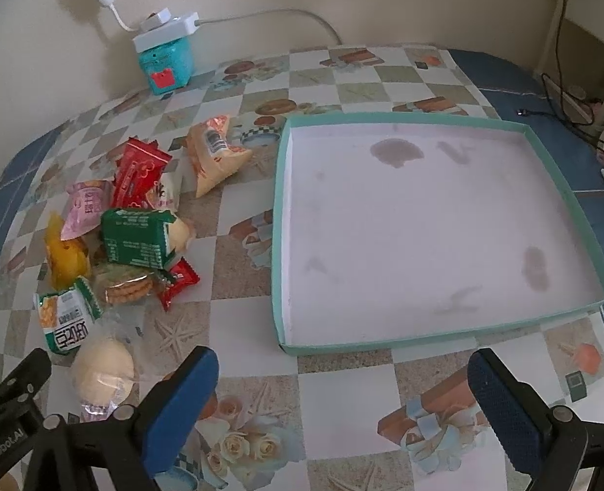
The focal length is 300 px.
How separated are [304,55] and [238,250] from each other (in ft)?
1.25

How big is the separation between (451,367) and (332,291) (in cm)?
10.4

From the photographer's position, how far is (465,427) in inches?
5.93

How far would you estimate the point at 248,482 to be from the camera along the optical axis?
0.498ft

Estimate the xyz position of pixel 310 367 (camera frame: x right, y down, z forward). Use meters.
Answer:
(0.004, 0.083, 0.193)

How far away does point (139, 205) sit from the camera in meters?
0.23

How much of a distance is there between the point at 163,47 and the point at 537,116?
23.61 inches

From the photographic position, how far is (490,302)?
7.73 inches

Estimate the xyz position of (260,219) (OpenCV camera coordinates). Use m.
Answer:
(-0.037, -0.023, 0.265)

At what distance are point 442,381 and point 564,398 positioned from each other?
0.11 m

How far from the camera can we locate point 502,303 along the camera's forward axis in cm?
19.4

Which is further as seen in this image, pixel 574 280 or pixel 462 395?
pixel 574 280

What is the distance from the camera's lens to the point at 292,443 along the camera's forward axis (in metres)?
0.17

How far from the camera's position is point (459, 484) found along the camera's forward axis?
128 millimetres

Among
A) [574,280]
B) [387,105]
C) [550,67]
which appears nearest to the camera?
[574,280]

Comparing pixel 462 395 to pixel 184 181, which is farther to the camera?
pixel 184 181

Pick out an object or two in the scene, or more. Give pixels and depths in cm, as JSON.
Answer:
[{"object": "teal tray", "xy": [281, 229], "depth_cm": 22.5}]

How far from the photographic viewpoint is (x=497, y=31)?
39.7cm
